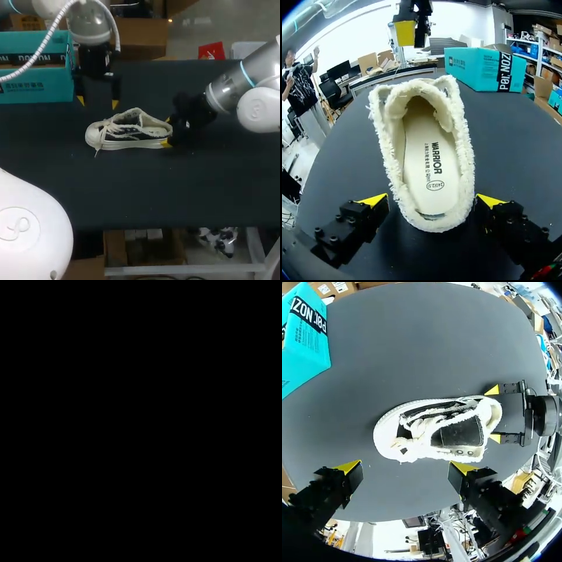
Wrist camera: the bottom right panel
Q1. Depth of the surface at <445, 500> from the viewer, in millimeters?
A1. It's roughly 309 mm from the lens.

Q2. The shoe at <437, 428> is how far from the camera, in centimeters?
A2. The depth is 16.6 cm.

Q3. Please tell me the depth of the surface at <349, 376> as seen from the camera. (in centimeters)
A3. The camera is 20.5 cm from the surface at <349, 376>.

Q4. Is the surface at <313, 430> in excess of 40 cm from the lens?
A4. nope

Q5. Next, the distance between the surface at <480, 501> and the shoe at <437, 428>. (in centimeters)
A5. About 11.8 cm, straight-line.

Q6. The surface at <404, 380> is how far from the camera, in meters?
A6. Close to 0.227 m.

